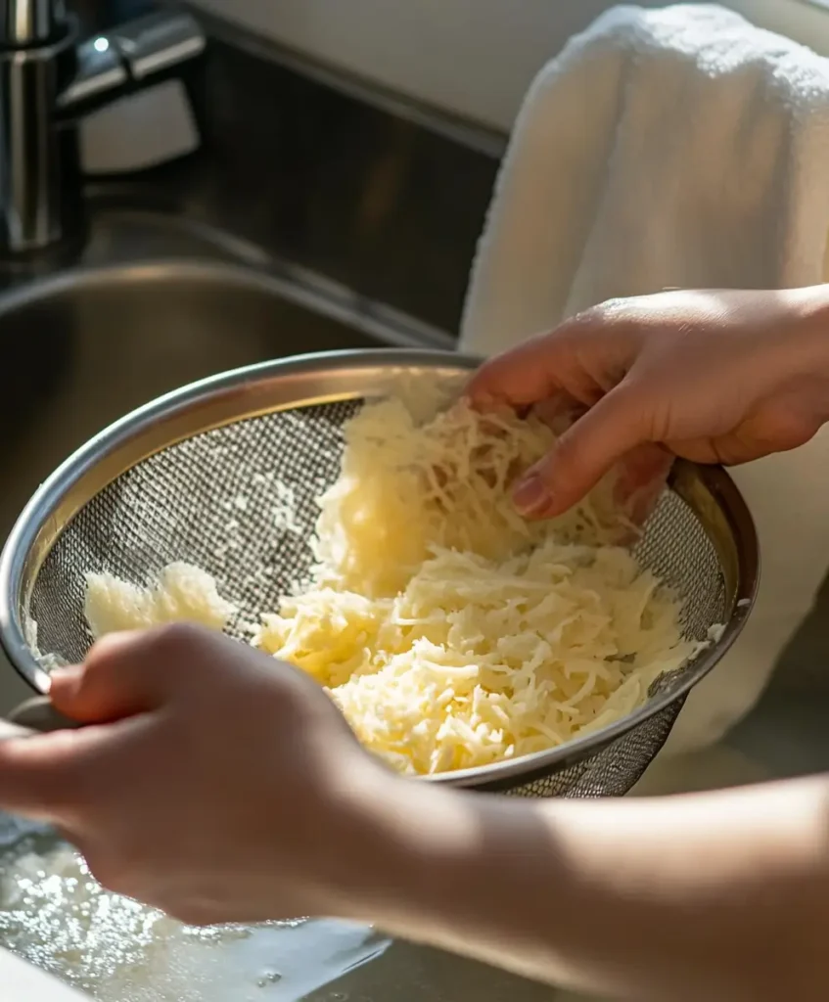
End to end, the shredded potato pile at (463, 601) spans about 18.5cm.
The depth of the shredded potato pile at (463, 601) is 65.5cm.
